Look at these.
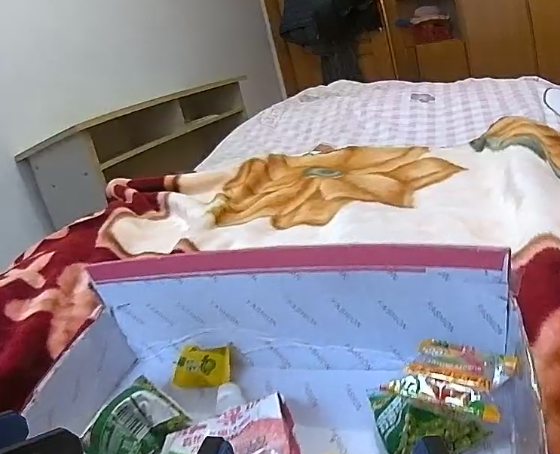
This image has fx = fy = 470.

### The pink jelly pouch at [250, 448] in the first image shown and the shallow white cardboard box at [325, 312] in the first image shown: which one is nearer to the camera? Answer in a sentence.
The nearer one is the pink jelly pouch.

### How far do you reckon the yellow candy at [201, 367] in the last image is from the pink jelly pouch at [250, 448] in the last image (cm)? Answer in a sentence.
That's roughly 11.2 cm.

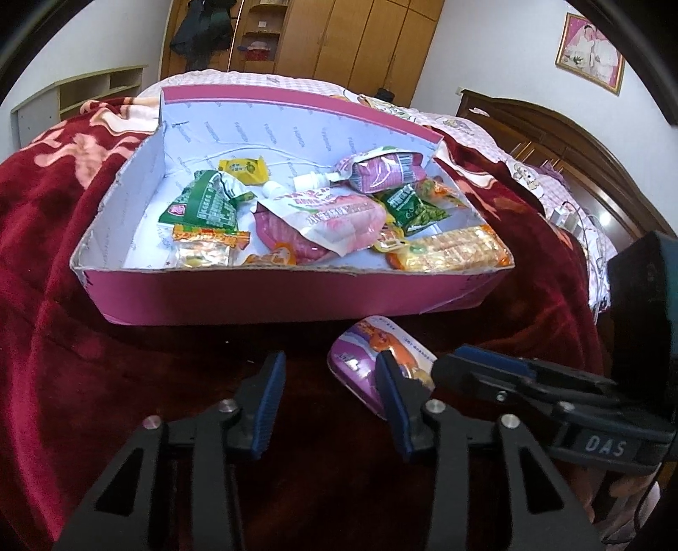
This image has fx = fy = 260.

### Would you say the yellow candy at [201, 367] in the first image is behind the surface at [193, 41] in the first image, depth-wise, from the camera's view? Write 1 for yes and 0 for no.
0

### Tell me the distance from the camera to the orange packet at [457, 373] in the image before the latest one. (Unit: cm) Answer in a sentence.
I'd estimate 18.4 cm.

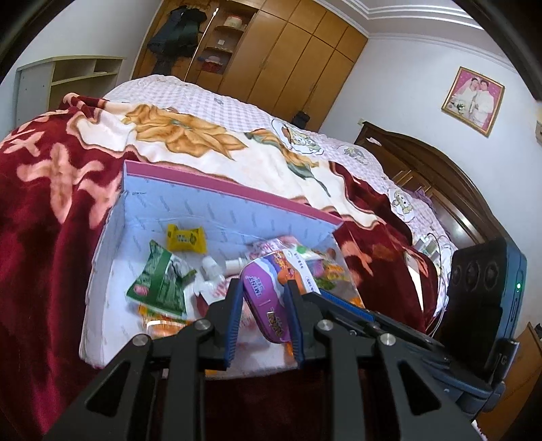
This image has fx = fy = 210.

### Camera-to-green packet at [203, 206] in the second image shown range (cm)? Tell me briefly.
Somewhere near 14.4 cm.

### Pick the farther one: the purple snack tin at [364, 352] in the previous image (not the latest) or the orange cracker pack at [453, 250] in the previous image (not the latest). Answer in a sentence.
The orange cracker pack is deeper.

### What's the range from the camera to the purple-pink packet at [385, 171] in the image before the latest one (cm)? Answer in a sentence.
It's roughly 17.1 cm from the lens.

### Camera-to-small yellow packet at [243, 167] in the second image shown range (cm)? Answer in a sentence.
It's roughly 19.9 cm from the lens.

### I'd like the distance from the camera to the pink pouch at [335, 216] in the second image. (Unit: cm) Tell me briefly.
14.6 cm, roughly.

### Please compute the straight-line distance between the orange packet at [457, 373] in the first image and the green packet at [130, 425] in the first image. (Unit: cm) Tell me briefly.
18.6 cm or so.

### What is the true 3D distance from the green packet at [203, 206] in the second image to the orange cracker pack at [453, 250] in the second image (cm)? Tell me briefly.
About 17.3 cm, straight-line.

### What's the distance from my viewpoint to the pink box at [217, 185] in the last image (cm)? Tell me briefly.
Maybe 19.9 cm.

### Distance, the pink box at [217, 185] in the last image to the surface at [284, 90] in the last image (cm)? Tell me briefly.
Roughly 289.0 cm in a straight line.

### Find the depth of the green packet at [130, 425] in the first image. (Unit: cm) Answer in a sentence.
It's about 24.4 cm away.

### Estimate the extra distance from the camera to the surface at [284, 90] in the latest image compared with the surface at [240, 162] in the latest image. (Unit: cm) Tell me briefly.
187.4 cm, approximately.

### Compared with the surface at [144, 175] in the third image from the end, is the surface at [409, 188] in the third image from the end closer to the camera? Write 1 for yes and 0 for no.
1

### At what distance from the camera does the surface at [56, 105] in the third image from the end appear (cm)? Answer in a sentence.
It's about 171.9 cm away.

